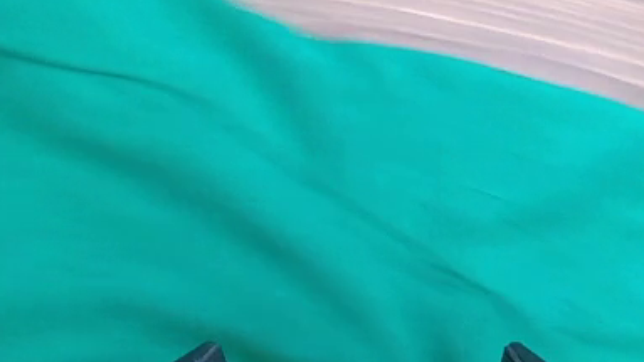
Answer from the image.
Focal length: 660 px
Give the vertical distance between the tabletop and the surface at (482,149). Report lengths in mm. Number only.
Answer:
0
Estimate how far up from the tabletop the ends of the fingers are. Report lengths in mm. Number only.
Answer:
66
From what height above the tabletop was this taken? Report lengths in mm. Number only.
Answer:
210
